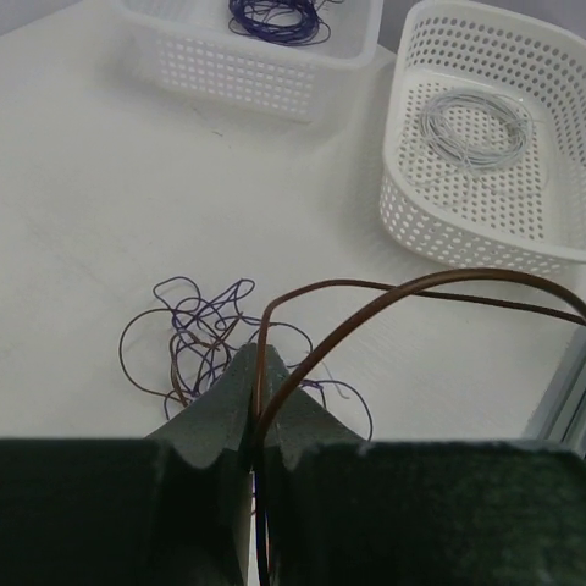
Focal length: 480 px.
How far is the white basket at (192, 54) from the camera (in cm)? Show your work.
Real size ~ 24.1 cm
Edges: (142, 60), (370, 60)
Apparent size = 370 - 142 = 228 px
Distance from the camera = focal length * real size / apparent size = 480 * 24.1 / 228 = 50.7 cm
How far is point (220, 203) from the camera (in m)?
0.480
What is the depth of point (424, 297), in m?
0.456
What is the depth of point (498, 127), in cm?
58.4
